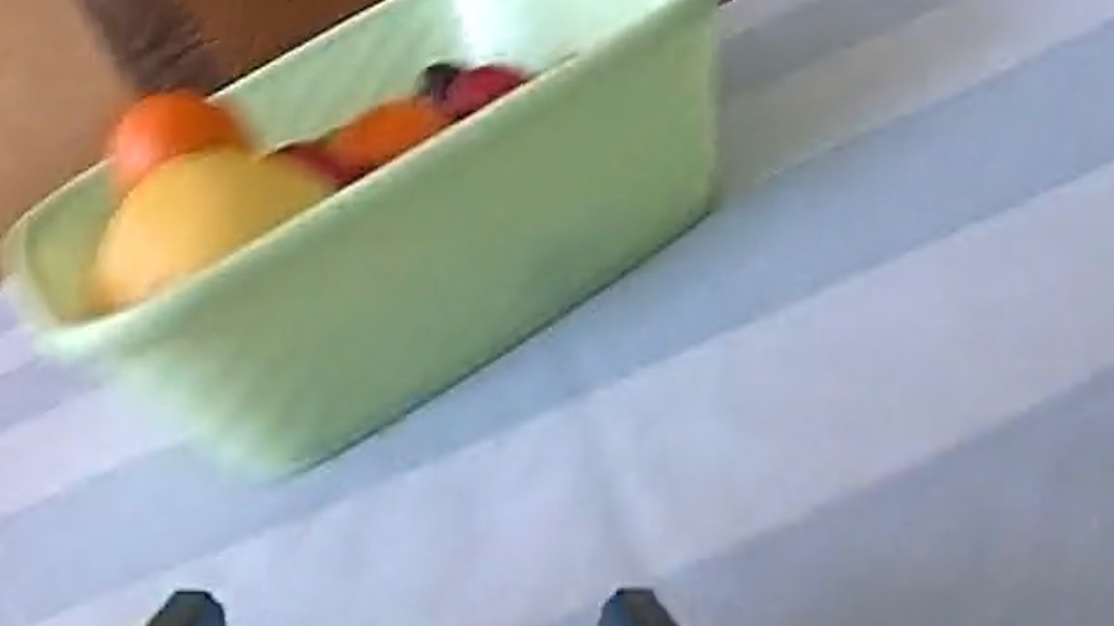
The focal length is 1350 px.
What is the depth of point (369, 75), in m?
0.424
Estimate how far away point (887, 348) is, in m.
0.231
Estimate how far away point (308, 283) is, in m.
0.263
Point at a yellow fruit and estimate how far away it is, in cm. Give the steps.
Pixel: (199, 207)
Edge pixels: (95, 268), (284, 158)
Apparent span = sqrt((284 - 95)^2 + (268 - 158)^2) = 219 px
True span ≈ 5.0 cm
Distance = focal length * true span / apparent span = 1350 * 5.0 / 219 = 30.8 cm
